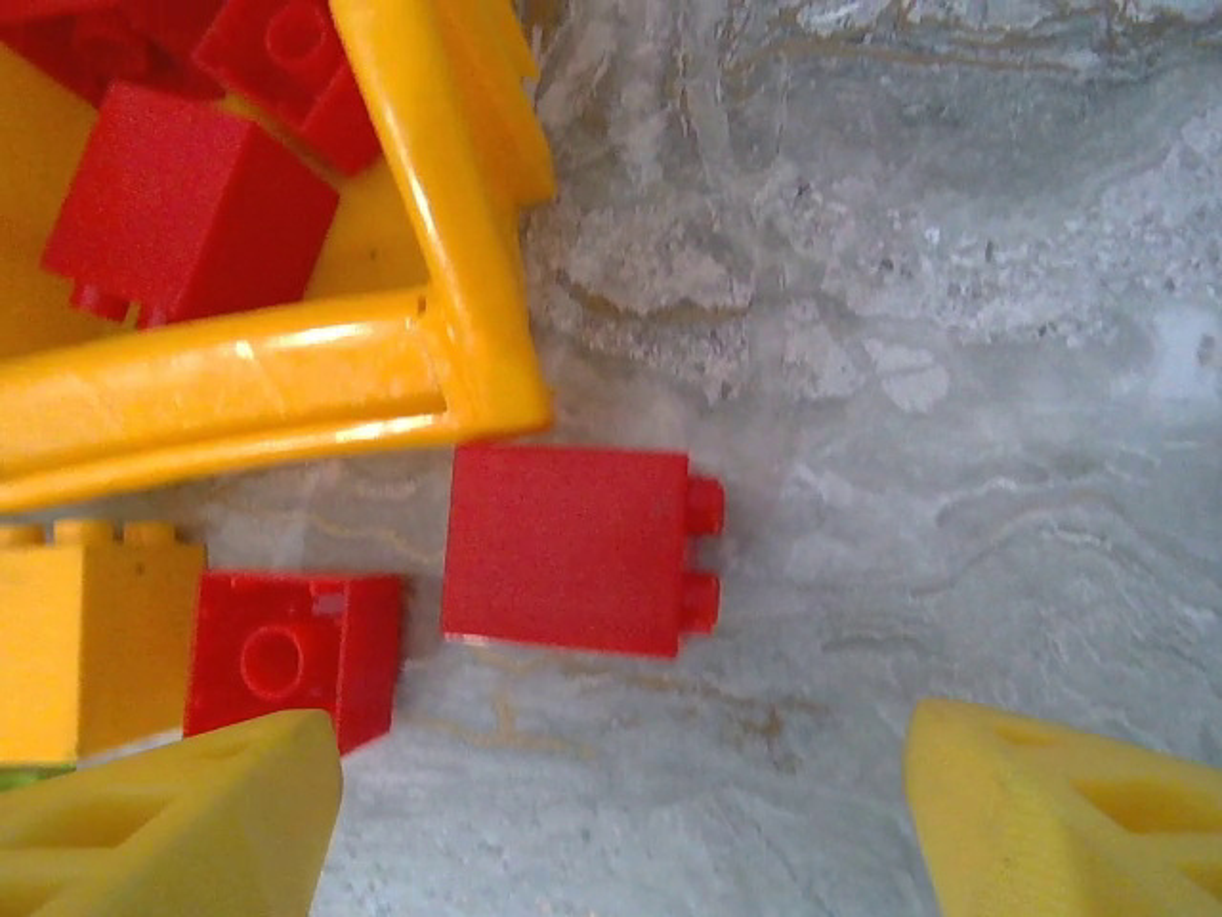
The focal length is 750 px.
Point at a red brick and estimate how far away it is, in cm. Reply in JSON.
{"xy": [568, 549], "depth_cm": 11.6}
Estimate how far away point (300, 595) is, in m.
0.144
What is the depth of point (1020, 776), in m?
0.070
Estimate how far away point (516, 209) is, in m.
0.153
